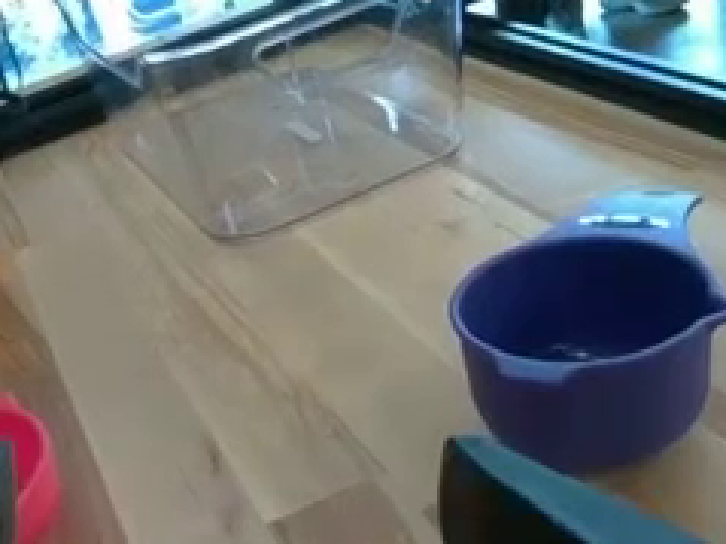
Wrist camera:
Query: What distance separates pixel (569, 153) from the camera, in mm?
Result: Approx. 518 mm
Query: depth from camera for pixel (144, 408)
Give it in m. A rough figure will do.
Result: Approx. 0.39 m
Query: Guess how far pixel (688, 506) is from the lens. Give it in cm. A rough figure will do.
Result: Approx. 30 cm
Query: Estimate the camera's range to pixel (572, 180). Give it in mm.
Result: Approx. 493 mm
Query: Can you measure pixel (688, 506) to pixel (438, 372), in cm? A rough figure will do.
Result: Approx. 10 cm
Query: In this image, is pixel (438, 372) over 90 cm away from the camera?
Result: No
